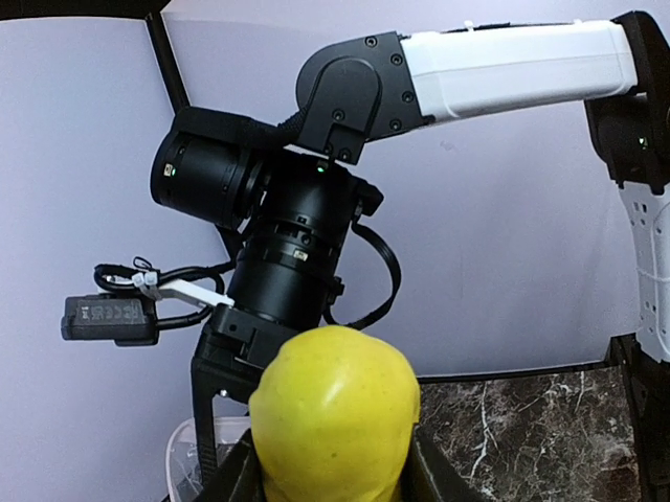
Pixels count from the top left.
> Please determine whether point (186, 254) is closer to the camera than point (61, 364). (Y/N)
N.
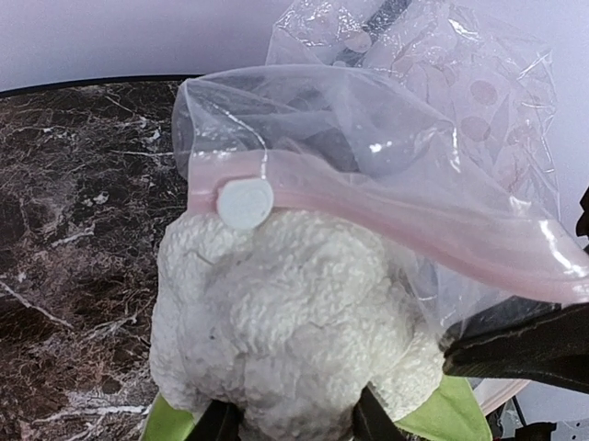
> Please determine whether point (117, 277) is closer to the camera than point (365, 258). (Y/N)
N.
